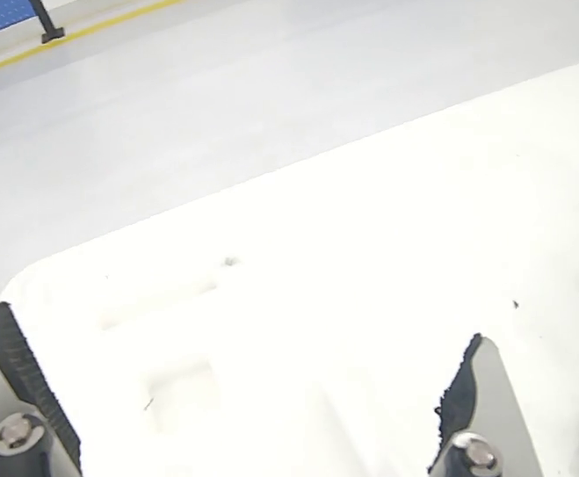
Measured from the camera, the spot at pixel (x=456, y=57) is 182.7 centimetres away.
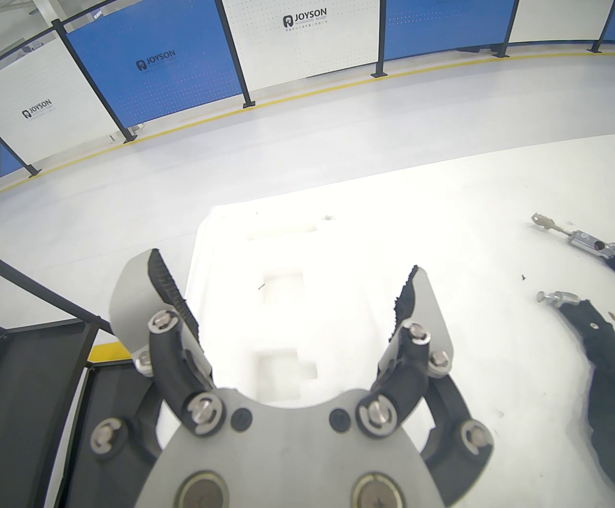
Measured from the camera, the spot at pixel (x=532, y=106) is 160.1 centimetres away.
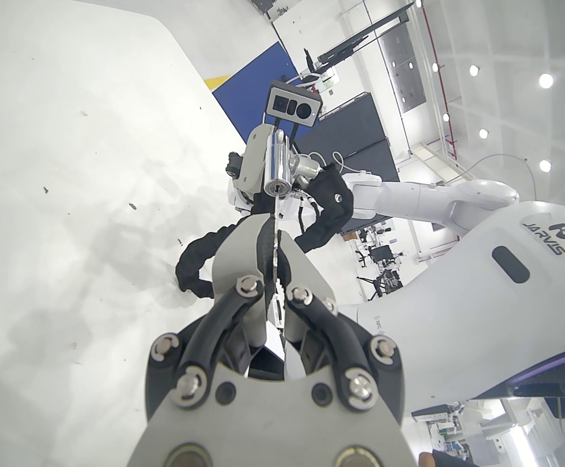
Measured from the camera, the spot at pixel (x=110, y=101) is 31.6 centimetres away.
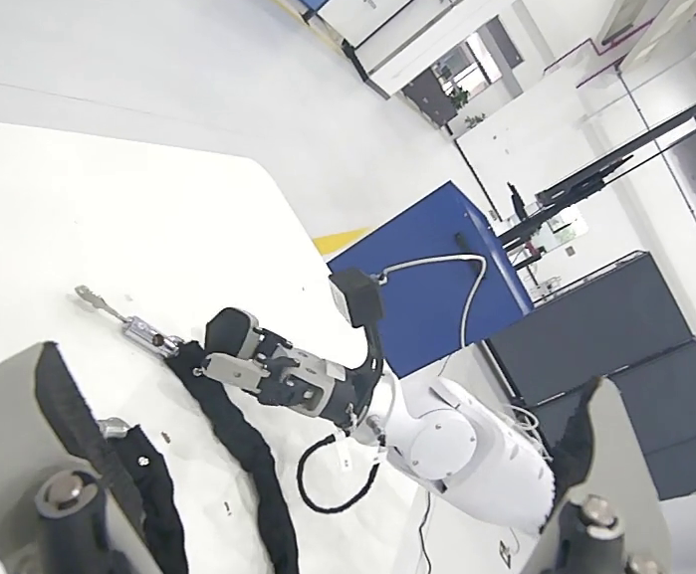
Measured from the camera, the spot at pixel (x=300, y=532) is 44.1 centimetres away.
